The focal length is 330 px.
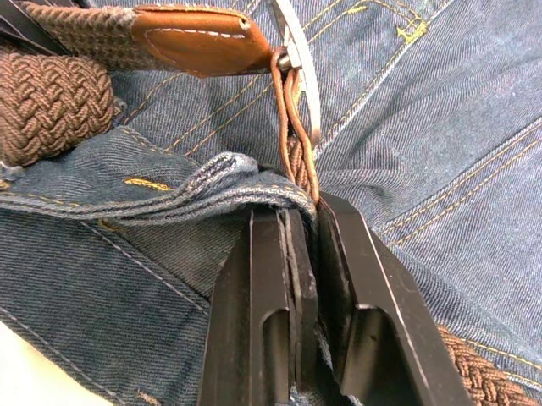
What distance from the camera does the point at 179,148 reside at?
0.13 meters

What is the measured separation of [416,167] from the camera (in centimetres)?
15.1

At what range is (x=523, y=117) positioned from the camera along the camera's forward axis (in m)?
0.18

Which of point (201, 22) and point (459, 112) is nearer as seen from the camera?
point (201, 22)

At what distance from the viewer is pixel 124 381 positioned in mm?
98

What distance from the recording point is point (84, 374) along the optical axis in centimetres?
9.6

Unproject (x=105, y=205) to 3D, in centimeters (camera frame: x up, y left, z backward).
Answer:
(-0.2, 4.2, -8.5)

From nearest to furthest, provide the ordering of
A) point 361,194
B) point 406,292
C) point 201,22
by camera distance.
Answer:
point 406,292, point 201,22, point 361,194

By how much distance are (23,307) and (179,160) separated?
0.07 meters

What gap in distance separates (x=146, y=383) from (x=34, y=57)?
0.11 metres

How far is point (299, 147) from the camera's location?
0.09 metres

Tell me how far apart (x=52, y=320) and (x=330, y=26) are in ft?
0.55

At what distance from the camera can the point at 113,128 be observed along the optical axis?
4.72 inches

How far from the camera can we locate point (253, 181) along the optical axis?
80 millimetres

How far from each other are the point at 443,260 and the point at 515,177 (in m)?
0.06

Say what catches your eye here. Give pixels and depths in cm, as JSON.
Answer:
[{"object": "buckle", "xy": [297, 50], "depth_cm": 8.7}]

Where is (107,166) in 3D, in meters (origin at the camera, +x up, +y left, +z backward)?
(0.011, 0.053, -0.107)

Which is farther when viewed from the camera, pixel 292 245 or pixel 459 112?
pixel 459 112
